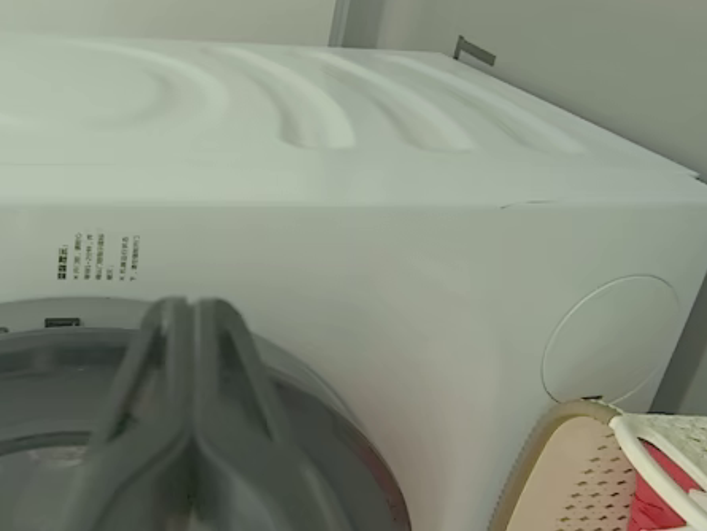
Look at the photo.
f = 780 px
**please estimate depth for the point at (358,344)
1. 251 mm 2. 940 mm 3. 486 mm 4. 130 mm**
3.

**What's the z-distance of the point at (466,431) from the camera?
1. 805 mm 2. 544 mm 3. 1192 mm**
2.

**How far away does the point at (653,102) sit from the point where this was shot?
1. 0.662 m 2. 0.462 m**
1.

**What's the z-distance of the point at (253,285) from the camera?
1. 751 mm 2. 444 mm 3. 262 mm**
2.

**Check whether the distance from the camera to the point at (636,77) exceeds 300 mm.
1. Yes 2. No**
1.

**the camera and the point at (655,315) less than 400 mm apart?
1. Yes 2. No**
2.

